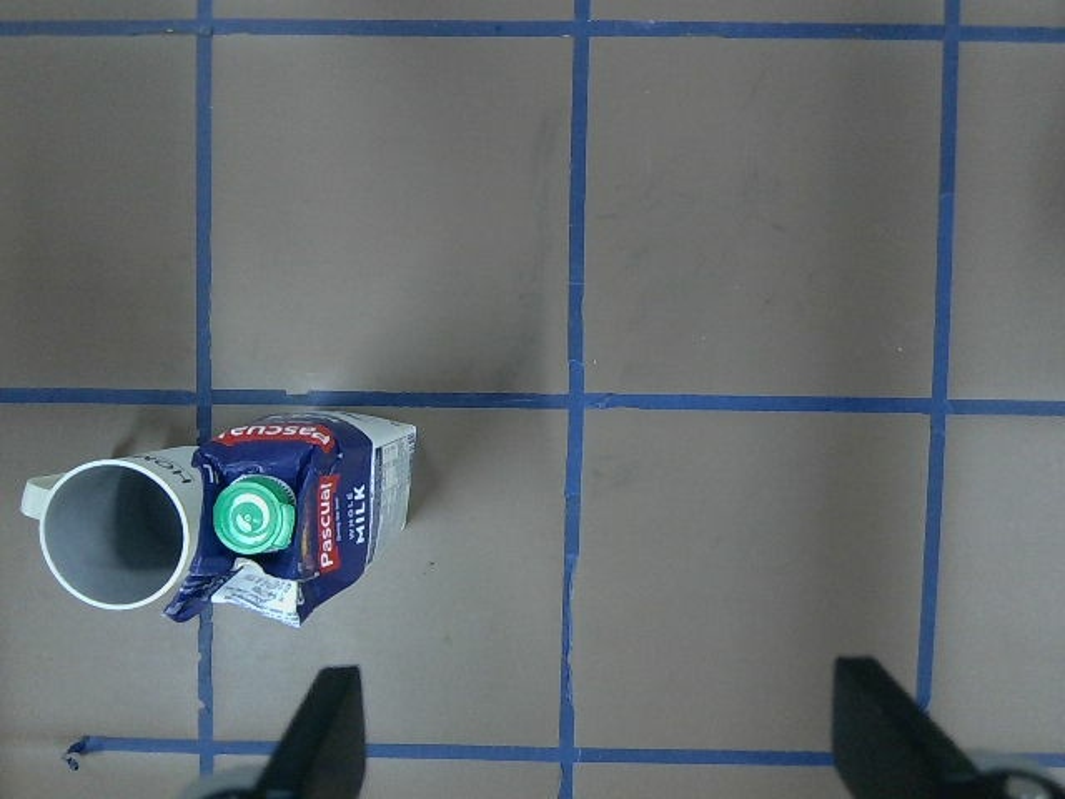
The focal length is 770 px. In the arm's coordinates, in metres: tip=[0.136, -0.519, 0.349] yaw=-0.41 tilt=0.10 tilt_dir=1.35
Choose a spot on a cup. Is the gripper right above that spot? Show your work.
Cup: at (120, 516)
Spot straight below the gripper: (566, 487)
Gap right in the picture: about -0.281 m
Gap up in the picture: about -0.010 m
Picture right, in the arm's axes = (cos(yaw), sin(yaw)) = (cos(-0.41), sin(-0.41)) = (0.917, -0.399)
Picture up, in the arm's axes = (-sin(yaw), cos(yaw)) = (0.399, 0.917)
Move = gap right * picture right + gap up * picture up = -0.281 * (0.917, -0.399) + (-0.010) * (0.399, 0.917) = (-0.262, 0.103) m
New position = tip + move = (0.136, -0.519) + (-0.262, 0.103) = (-0.126, -0.416) m
Distance to move = sqrt((-0.262)^2 + 0.103^2) = 0.282 m
Lined up (within 0.02 m)? 0.282 >= 0.02, so no
